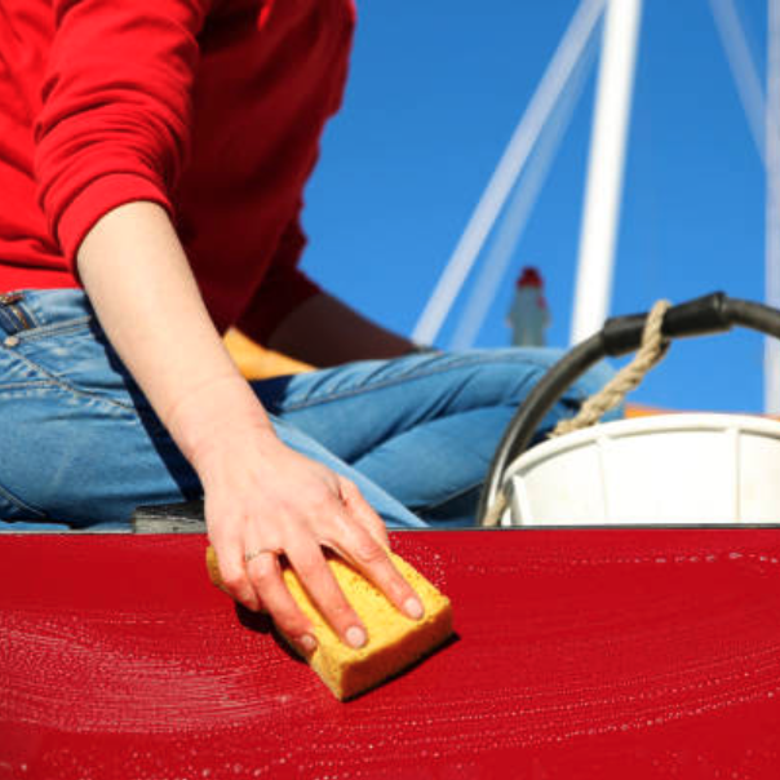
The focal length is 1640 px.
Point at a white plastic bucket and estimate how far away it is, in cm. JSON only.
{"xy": [677, 473], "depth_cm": 130.8}
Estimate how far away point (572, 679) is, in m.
0.963
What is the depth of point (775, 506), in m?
1.321
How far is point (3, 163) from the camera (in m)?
1.398
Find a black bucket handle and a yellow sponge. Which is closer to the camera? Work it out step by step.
Black bucket handle: pixel (690, 327), depth ≈ 141.5 cm
Yellow sponge: pixel (379, 625), depth ≈ 97.0 cm
Depths: 97.0 < 141.5
Closer to the camera: yellow sponge
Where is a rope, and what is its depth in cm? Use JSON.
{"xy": [610, 391], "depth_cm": 141.2}
